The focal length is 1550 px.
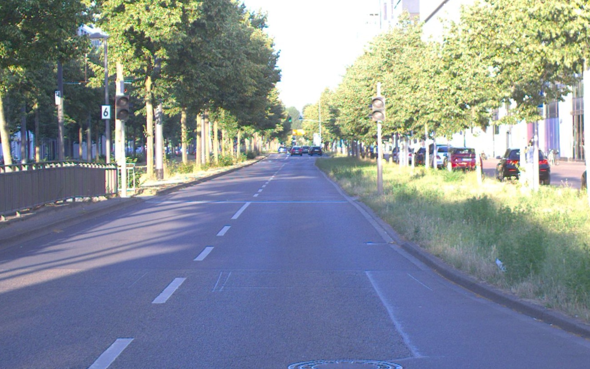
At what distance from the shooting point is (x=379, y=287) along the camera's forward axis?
17122mm

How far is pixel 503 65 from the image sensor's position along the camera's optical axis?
1630 inches

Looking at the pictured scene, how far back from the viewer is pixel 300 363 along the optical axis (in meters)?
10.9

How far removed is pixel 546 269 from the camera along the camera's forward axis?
16.0 m

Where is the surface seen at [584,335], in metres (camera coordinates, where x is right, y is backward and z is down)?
(2.35, -12.58, 1.22)

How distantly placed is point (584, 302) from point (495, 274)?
3.44m

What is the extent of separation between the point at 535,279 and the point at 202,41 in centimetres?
4517

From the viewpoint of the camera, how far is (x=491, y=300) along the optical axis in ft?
51.6

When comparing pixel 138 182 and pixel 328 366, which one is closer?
pixel 328 366

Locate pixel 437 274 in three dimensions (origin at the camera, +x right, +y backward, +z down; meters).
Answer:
(1.74, -18.93, 1.09)

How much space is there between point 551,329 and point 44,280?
22.2 feet

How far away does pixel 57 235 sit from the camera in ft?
87.3

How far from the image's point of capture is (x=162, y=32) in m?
49.3

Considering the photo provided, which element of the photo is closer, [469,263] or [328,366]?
[328,366]

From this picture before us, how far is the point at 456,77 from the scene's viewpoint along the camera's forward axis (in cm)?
5162

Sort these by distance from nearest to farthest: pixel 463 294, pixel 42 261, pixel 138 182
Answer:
pixel 463 294
pixel 42 261
pixel 138 182

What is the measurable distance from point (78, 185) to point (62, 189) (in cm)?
229

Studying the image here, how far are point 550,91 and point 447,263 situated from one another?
986 inches

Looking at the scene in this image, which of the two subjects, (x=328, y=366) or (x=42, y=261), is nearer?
(x=328, y=366)

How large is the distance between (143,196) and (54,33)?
11.3m

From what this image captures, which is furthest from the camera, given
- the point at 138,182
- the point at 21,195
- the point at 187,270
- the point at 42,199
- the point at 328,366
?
the point at 138,182

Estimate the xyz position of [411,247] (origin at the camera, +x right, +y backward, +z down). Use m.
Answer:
(1.81, -24.13, 0.98)

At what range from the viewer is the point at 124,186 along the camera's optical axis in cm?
4186
